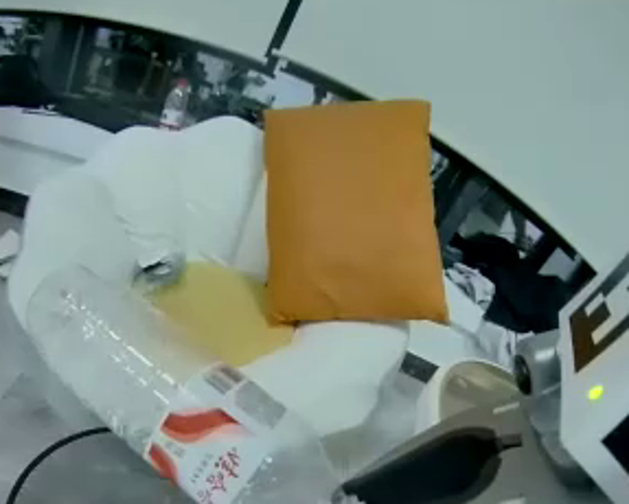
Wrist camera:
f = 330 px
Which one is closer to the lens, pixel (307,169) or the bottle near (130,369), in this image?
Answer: The nearer one is the bottle near (130,369).
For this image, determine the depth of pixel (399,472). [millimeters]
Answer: Depth: 149 millimeters.
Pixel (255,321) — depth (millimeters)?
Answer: Estimated at 706 millimeters.
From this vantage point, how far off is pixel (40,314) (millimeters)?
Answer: That's 140 millimeters.
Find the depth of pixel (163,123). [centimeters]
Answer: Its depth is about 100.8 centimeters.
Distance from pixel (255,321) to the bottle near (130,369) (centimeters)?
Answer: About 58.4 centimeters, straight-line.
